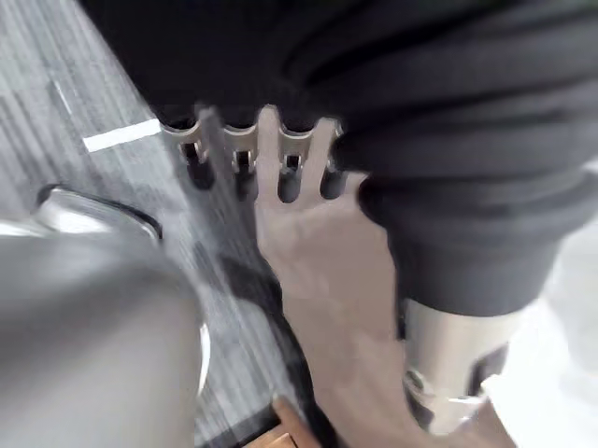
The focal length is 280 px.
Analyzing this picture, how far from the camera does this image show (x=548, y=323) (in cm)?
15.2

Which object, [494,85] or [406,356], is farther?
[406,356]

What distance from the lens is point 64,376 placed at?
14.4cm

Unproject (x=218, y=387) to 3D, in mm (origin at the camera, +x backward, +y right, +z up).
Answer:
(-628, -196, -342)

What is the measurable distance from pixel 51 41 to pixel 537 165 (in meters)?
0.689

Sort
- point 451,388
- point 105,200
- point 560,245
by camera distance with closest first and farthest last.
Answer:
point 560,245
point 451,388
point 105,200

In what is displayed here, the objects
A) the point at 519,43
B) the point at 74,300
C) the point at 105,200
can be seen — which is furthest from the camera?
the point at 105,200

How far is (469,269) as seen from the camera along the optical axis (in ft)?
0.216

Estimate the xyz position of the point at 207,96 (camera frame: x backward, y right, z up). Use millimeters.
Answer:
(-76, -26, 37)

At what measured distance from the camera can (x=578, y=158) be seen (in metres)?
0.049

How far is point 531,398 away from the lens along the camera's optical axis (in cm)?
16.7

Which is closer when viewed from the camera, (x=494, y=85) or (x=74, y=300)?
(x=494, y=85)

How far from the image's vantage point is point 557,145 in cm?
4.7

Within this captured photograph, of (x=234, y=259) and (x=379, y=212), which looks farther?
(x=234, y=259)

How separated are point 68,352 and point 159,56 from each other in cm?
16.7

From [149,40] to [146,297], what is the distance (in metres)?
0.134

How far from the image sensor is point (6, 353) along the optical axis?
135 millimetres

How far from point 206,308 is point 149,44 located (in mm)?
606

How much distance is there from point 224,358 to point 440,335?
64.4 centimetres

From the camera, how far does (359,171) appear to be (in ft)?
0.220

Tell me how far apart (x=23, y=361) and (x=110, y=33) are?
0.161 metres

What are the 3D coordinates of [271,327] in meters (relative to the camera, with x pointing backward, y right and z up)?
(-0.667, -0.083, -0.222)

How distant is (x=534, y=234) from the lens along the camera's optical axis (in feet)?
0.188
